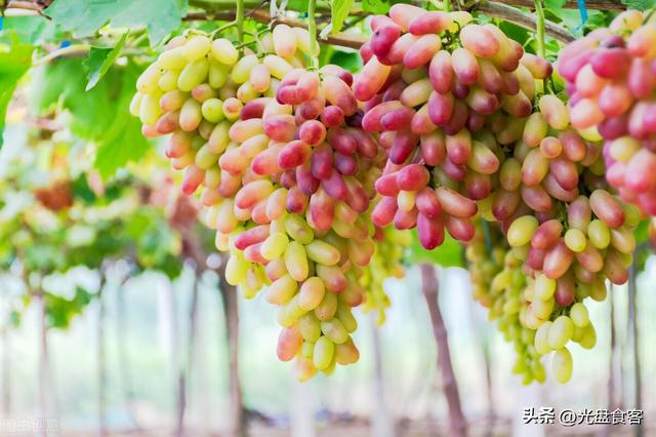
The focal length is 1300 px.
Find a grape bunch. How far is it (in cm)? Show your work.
Location: (279, 182)
Endpoints: (205, 37), (356, 360)
Apparent size = √((356 − 205)² + (360 − 37)²) = 357 px
Actual size ≈ 28.2 cm
Depth = focal length × actual size / apparent size = 1300 × 28.2 / 357 = 102.7 cm
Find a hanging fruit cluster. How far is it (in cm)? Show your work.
Location: (495, 173)
Endpoints: (394, 7), (593, 343)
Apparent size = √((593 − 394)² + (343 − 7)²) = 391 px
Actual size ≈ 28.8 cm
Depth = focal length × actual size / apparent size = 1300 × 28.8 / 391 = 95.8 cm
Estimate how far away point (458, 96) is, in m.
0.939
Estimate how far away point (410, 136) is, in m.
0.951
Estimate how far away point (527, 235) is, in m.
0.972
